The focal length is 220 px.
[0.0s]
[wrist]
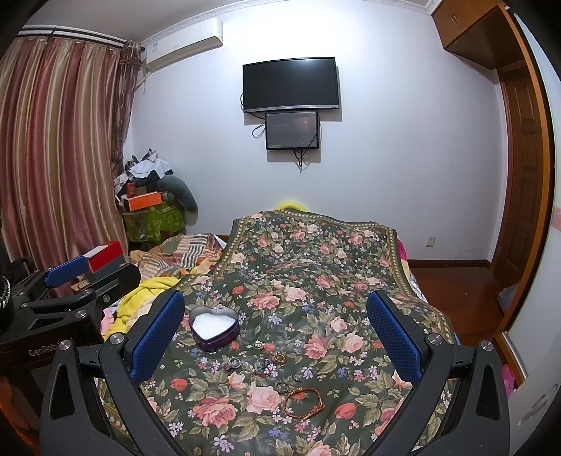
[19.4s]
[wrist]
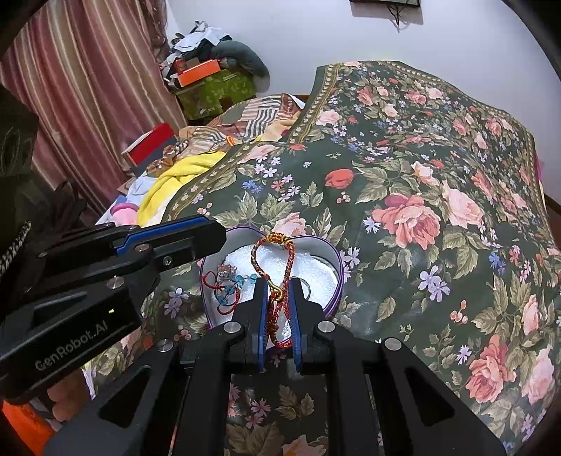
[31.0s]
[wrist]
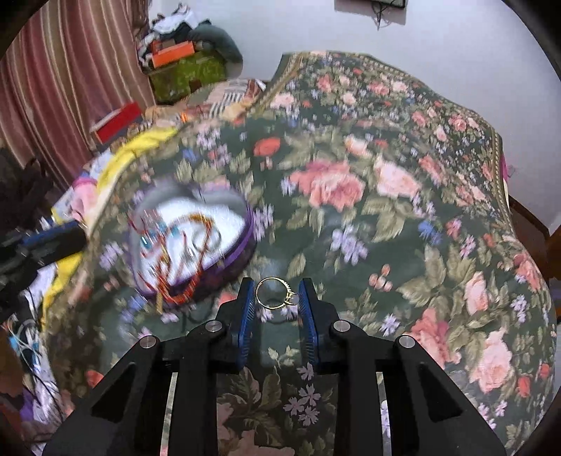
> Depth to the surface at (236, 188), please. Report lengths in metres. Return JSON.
{"value_m": 0.20}
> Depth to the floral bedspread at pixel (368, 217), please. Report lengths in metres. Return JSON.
{"value_m": 0.15}
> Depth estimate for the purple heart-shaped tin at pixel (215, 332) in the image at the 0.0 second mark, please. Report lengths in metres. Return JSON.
{"value_m": 0.36}
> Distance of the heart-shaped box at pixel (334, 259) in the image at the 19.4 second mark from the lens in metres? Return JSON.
{"value_m": 0.14}
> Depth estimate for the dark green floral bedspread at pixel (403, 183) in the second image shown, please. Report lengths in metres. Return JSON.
{"value_m": 0.18}
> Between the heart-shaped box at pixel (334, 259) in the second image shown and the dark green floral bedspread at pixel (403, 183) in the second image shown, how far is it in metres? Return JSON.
{"value_m": 0.11}
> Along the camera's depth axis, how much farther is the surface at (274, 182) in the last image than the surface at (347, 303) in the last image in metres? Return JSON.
{"value_m": 0.04}
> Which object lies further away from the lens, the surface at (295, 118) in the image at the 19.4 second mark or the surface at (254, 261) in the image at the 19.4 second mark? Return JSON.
{"value": "surface at (295, 118) in the image at the 19.4 second mark"}
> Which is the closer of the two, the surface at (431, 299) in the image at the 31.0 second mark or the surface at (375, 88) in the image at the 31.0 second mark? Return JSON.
{"value": "surface at (431, 299) in the image at the 31.0 second mark"}
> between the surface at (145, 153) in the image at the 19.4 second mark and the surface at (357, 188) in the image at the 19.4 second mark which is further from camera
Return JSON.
{"value": "surface at (145, 153) in the image at the 19.4 second mark"}
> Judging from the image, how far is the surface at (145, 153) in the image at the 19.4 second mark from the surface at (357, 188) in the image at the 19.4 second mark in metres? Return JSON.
{"value_m": 1.07}
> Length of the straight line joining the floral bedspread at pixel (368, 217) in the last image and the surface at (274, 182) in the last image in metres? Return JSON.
{"value_m": 0.08}
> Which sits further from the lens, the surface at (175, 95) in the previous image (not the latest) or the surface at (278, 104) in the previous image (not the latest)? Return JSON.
{"value": "surface at (175, 95) in the previous image (not the latest)"}
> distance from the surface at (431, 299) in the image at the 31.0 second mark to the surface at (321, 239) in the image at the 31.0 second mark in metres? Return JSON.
{"value_m": 0.10}
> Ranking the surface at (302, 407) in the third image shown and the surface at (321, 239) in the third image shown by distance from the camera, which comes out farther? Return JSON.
{"value": "surface at (321, 239) in the third image shown"}
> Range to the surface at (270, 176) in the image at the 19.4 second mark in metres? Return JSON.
{"value_m": 0.24}
